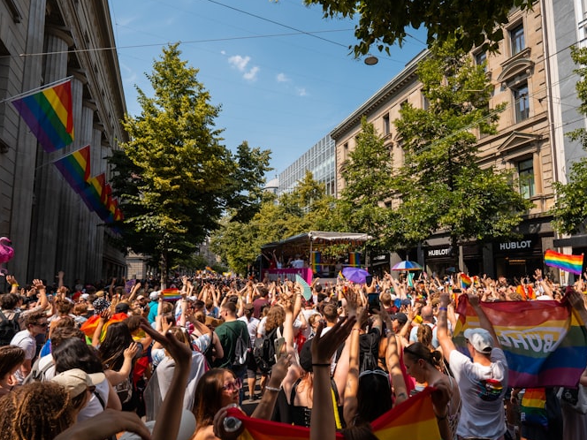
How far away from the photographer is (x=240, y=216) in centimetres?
2501

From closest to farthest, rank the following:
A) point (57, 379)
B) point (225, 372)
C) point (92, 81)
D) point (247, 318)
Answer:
1. point (57, 379)
2. point (225, 372)
3. point (247, 318)
4. point (92, 81)

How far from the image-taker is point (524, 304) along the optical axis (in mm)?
4683

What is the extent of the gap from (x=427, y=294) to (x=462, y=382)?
7.64 m

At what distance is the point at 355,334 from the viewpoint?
3.87 metres

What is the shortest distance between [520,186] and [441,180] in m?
4.82

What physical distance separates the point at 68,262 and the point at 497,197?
2385 cm

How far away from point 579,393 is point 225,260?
73.4 m

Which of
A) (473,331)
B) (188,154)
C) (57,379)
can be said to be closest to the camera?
(57,379)

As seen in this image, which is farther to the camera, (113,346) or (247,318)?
(247,318)

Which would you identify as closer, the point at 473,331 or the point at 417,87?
the point at 473,331

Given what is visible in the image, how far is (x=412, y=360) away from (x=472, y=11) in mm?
3852

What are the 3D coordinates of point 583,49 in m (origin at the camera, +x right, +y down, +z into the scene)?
(12.32, -7.28, 16.88)

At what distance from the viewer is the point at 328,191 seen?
5961 centimetres

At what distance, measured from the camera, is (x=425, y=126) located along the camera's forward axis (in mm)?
22806

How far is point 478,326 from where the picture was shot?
5.02 metres

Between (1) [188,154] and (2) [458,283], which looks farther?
(1) [188,154]

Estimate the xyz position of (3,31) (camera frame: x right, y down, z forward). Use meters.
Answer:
(-9.46, -6.22, 15.87)

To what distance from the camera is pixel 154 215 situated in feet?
70.2

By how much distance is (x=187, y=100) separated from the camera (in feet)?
72.0

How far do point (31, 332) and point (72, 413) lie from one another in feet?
14.5

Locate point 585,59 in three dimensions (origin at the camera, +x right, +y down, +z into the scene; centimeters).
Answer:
(1227, -677, 1670)

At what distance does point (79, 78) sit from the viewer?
1066 inches
